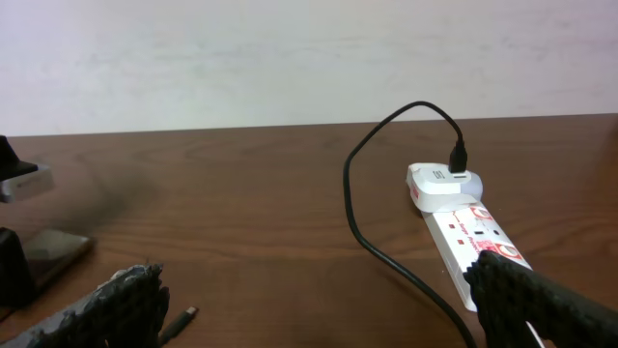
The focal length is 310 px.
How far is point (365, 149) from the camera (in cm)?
51.0
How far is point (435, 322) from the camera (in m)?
0.250
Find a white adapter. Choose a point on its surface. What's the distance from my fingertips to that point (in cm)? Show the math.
Where the fingertips would meet: pixel (305, 287), depth ≈ 9.5 cm
White adapter: pixel (445, 191), depth ≈ 31.4 cm
Ahead = object depth − fingertip depth = 31.4 − 9.5 = 21.9 cm
Right of the fingertips ≈ 14.1 cm
Down from the fingertips ≈ -1.5 cm
Straight-line distance = √(ahead² + right² + down²) = √(21.9² + 14.1² + (-1.5)²) = 26.1 cm
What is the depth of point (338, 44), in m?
0.531
